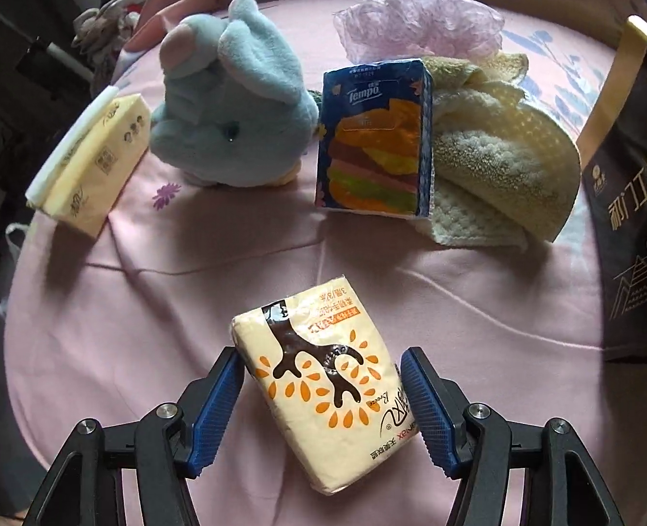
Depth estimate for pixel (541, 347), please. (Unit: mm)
111
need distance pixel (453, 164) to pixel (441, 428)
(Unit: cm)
11.7
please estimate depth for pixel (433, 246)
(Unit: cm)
13.9
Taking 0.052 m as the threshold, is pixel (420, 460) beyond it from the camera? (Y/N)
Y
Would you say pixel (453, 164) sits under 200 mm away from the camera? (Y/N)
Y
